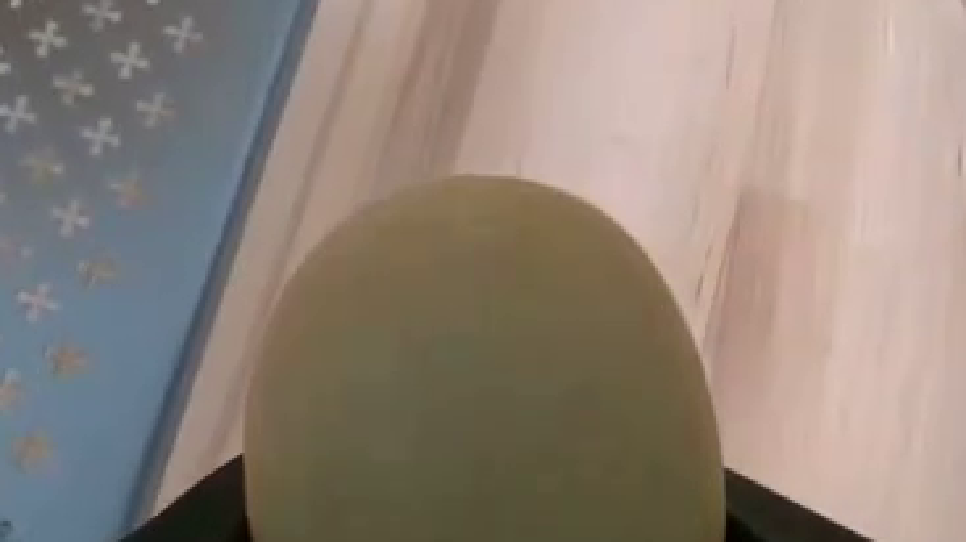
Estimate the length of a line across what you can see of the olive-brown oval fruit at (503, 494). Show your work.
True size ≈ 4.5 cm
Opposite edges: (248, 494), (722, 494)
Apparent size = 722 - 248 = 474 px
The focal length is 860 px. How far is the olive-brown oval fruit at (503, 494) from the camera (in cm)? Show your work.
Distance from the camera = focal length * true size / apparent size = 860 * 4.5 / 474 = 8.2 cm
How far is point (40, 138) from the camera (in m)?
0.15
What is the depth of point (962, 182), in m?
0.34
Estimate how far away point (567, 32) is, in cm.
33.7
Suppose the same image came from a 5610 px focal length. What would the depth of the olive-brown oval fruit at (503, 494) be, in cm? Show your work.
Distance from the camera = focal length * true size / apparent size = 5610 * 4.5 / 474 = 53.3 cm
